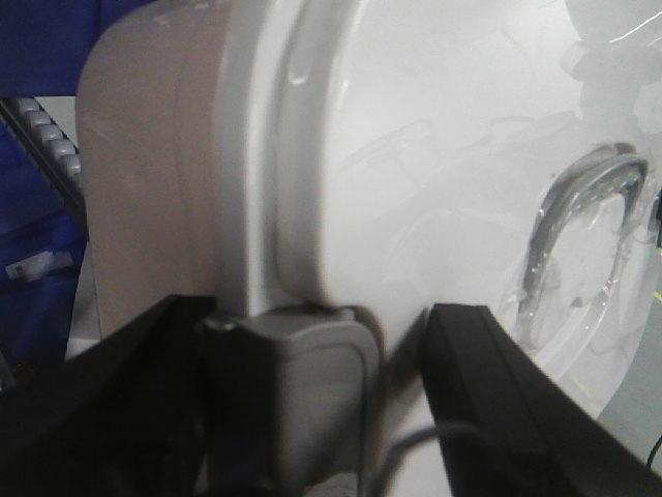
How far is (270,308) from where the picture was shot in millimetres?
96

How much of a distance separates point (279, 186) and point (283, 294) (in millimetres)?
20

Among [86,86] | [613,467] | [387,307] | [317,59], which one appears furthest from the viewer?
[86,86]

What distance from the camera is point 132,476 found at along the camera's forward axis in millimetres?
70

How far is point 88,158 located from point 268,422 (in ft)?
0.273

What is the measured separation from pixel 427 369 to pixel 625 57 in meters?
0.108

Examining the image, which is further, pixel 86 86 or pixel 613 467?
pixel 86 86

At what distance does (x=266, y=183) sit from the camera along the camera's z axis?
9.0cm

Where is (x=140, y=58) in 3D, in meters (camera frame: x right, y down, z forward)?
(-0.038, -0.036, 0.110)

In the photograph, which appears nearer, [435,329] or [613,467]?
[613,467]

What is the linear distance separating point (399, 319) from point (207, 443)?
45 mm

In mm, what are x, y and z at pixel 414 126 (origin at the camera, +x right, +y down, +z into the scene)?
(18, -19, 97)

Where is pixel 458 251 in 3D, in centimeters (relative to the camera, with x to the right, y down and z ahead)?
(3.3, 0.6, 12.1)

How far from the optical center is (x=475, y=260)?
0.128 metres

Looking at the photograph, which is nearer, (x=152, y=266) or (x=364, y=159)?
(x=364, y=159)

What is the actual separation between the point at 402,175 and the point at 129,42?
2.73 inches

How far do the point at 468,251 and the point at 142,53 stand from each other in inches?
3.41

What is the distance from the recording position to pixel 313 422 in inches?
3.59

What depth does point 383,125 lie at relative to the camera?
0.092m

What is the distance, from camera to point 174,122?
0.325ft

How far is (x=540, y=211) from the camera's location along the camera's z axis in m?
0.145

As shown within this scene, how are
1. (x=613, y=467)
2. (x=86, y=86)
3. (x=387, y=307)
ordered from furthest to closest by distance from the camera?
(x=86, y=86) > (x=387, y=307) > (x=613, y=467)

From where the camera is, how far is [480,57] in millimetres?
105
